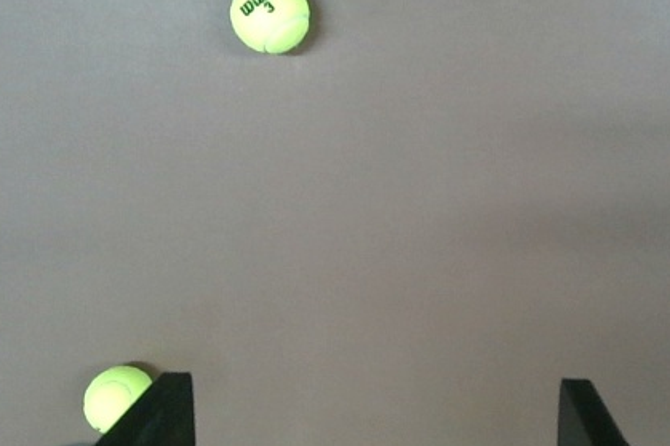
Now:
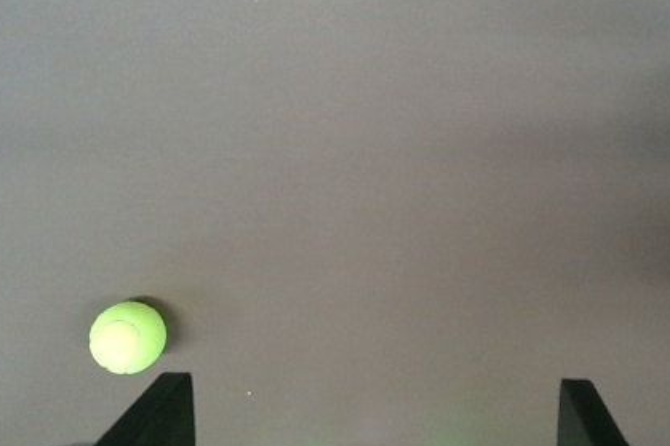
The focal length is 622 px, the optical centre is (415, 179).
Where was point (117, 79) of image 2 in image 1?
[120, 160]
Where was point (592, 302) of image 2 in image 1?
[550, 347]
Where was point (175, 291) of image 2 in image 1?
[165, 356]
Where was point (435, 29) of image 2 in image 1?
[392, 107]
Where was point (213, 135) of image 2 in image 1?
[203, 206]
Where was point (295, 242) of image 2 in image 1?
[276, 302]
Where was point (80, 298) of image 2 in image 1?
[77, 366]
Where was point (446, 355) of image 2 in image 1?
[420, 407]
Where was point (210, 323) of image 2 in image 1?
[198, 386]
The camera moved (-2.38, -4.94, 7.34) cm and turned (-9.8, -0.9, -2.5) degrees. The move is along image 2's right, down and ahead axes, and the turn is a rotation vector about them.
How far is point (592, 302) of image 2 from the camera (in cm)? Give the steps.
Same point in image 1: (550, 347)
Lens distortion: small
Without the rotation = (550, 347) rotated by (9.8, 0.9, 2.5) degrees = (551, 243)
Parallax in y = 243 - 302 = -59 px
Pixels from centre = 243 - 179 = 64 px
Depth = (focal length · move down - pixels from centre · move ahead) / parallax = (622 · (-4.94) - 64 · 7.34) / (-59) = (-3072.68 - 469.76) / (-59) = -3542.44 / (-59) = 60.0 cm
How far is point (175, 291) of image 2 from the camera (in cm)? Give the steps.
Same point in image 1: (165, 356)
Lens distortion: small
Without the rotation = (165, 356) rotated by (9.8, 0.9, 2.5) degrees = (179, 234)
Parallax in y = 234 - 291 = -57 px
Pixels from centre = 234 - 179 = 55 px
Depth = (focal length · move down - pixels from centre · move ahead) / parallax = (622 · (-4.94) - 55 · 7.34) / (-57) = (-3072.68 - 403.7) / (-57) = -3476.38 / (-57) = 61.0 cm
